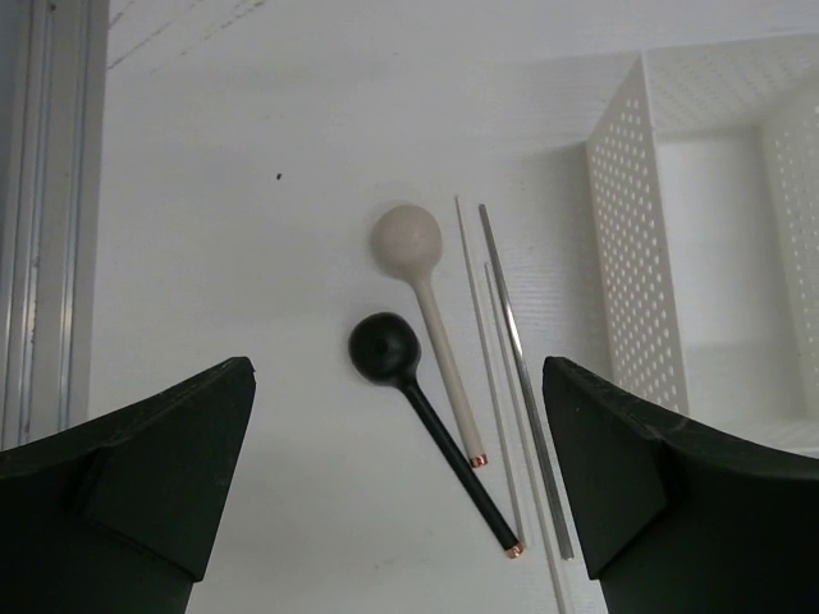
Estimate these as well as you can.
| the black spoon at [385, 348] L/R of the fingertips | left |
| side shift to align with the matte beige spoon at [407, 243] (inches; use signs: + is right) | 0.1 |
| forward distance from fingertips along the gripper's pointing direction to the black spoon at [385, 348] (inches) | 3.9 |
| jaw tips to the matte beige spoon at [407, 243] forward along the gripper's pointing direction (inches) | 6.1 |
